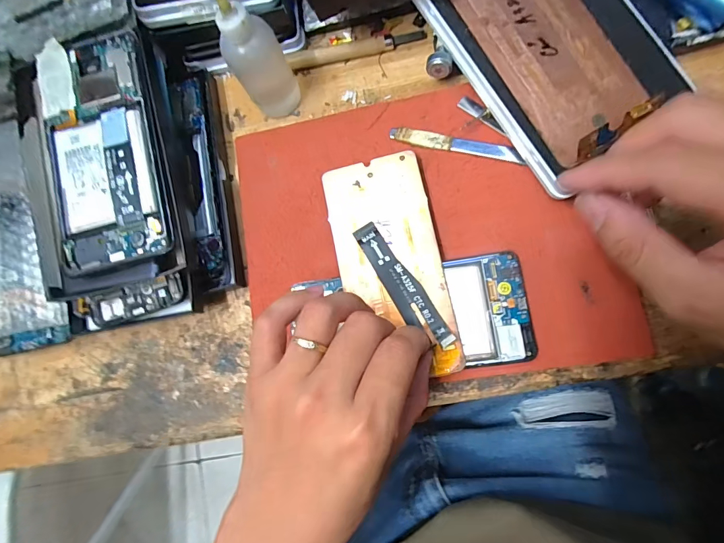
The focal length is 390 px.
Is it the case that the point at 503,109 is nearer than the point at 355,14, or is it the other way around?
the point at 503,109

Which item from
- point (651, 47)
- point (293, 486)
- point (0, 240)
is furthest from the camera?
point (0, 240)

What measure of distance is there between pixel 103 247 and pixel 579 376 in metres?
0.313

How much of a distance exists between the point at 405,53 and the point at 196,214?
0.198 metres

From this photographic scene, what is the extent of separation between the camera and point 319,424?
18.3 centimetres

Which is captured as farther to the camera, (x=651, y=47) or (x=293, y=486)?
(x=651, y=47)

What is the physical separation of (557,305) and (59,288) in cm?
32.2

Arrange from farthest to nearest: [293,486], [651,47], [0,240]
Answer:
1. [0,240]
2. [651,47]
3. [293,486]

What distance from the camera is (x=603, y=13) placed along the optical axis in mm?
250

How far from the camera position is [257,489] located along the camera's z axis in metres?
0.198

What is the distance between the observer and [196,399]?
28.9cm

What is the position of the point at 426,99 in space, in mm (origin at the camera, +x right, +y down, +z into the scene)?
(47, -125, 287)

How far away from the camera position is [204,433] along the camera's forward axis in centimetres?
28.4

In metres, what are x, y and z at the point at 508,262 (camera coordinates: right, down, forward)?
(0.095, -0.006, 0.257)

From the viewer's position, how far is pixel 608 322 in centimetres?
24.7

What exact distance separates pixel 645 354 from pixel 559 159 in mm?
132

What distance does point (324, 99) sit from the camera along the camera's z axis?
0.305 m

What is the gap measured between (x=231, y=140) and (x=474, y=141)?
18.6 centimetres

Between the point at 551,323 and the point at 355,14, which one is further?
the point at 355,14

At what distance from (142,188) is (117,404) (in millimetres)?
167

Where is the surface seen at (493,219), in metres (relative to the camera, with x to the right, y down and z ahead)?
(0.089, -0.035, 0.268)

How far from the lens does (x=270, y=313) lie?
20.9 centimetres

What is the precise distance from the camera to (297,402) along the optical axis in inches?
7.35
